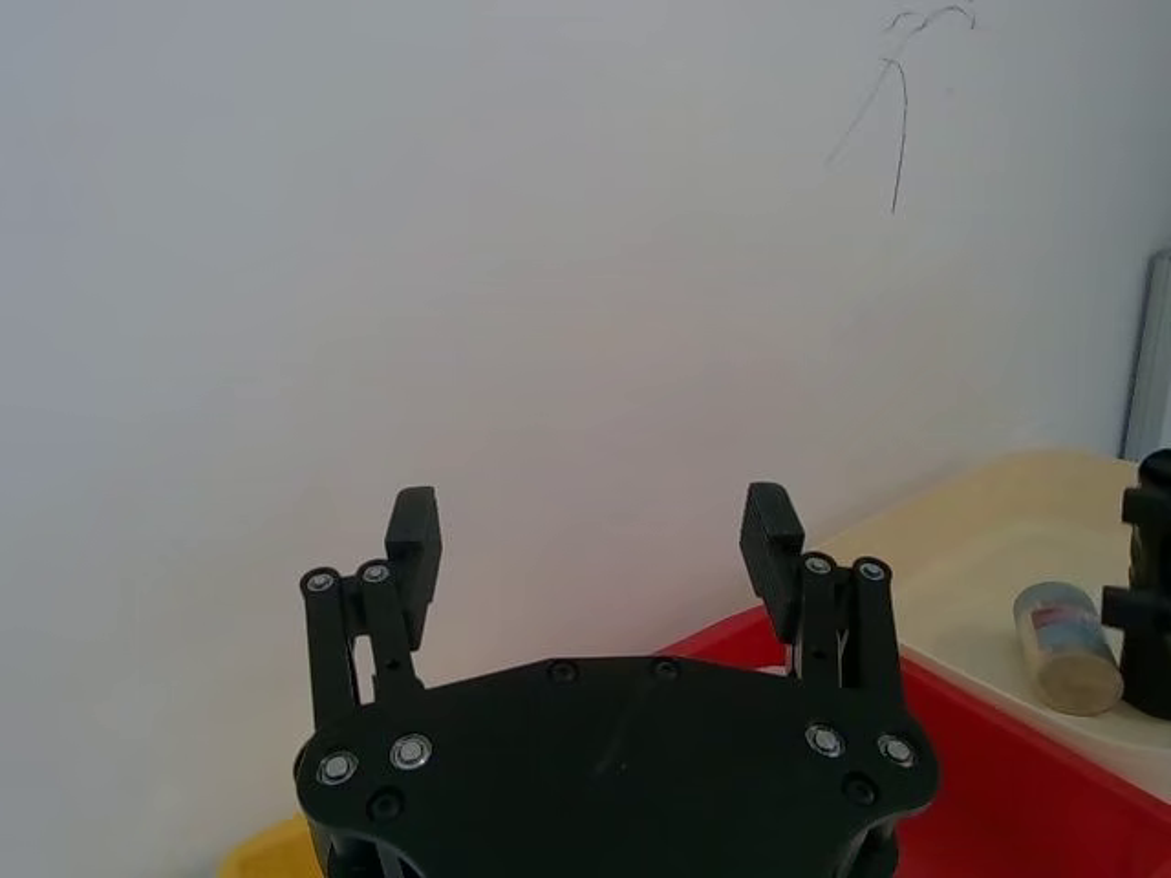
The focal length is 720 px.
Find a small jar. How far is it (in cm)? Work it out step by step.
Pixel: (1069, 646)
Opposite edges: (1044, 582), (1089, 716)
Size in the image = sqrt((1089 - 1044)**2 + (716 - 582)**2) = 141 px
Physical size ~ 9.4 cm
Depth = focal length * physical size / size in the image = 720 * 9.4 / 141 = 48.0 cm
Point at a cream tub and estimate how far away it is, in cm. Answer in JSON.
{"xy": [968, 547], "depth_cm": 65.0}
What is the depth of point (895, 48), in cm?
51.6
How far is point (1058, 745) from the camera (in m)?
0.36
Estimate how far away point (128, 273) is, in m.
0.30
